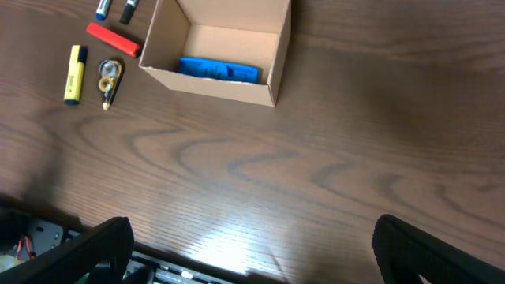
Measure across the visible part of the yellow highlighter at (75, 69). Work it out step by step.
Real size ~ 11.5 cm
Edges: (70, 105), (80, 46)
Size in the image = sqrt((80 - 70)**2 + (105 - 46)**2) = 60 px
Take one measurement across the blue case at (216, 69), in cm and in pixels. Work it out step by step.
Real size ~ 13.9 cm
Edges: (179, 65), (259, 75)
Size in the image = sqrt((259 - 179)**2 + (75 - 65)**2) = 81 px
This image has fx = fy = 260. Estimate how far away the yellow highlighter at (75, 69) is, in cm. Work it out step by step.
Depth = focal length * real size / size in the image = 260 * 11.5 / 60 = 49.8 cm
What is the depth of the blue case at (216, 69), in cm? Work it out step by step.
Depth = focal length * real size / size in the image = 260 * 13.9 / 81 = 44.6 cm
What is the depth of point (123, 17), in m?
0.48
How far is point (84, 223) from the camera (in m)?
0.44
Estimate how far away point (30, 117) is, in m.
0.49
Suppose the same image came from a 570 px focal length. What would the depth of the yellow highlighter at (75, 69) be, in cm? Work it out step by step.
Depth = focal length * real size / size in the image = 570 * 11.5 / 60 = 109.2 cm
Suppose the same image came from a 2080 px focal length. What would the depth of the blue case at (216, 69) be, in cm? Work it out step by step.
Depth = focal length * real size / size in the image = 2080 * 13.9 / 81 = 356.9 cm
